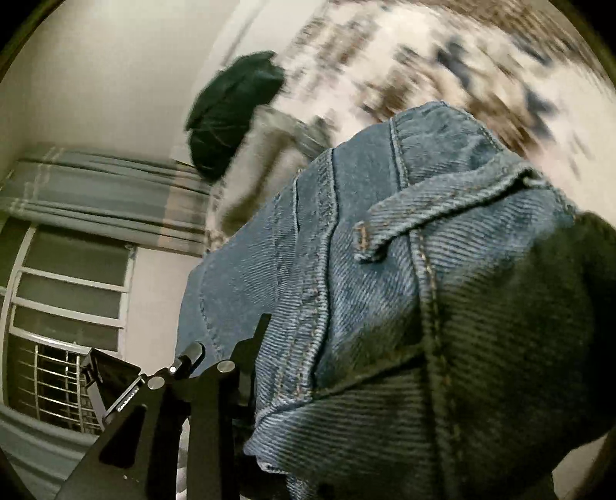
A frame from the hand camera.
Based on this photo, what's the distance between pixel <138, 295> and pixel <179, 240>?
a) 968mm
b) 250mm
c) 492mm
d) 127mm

c) 492mm

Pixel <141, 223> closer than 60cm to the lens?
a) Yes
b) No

b) No

